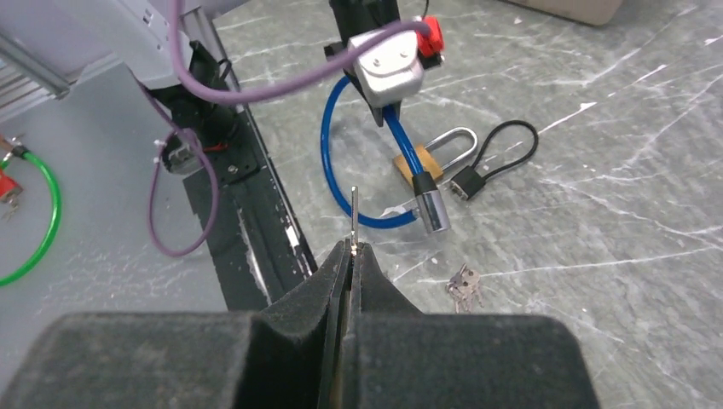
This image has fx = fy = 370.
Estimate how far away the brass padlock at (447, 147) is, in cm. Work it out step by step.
Actual size ≈ 4.7 cm
Edge pixels: (442, 134), (455, 164)
Size in pixels = √((455 − 442)² + (164 − 134)²) = 33 px
Depth = focal length × actual size / size in pixels = 370 × 4.7 / 33 = 52.7 cm
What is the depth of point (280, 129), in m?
0.566
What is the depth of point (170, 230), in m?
0.529
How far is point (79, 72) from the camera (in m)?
0.689
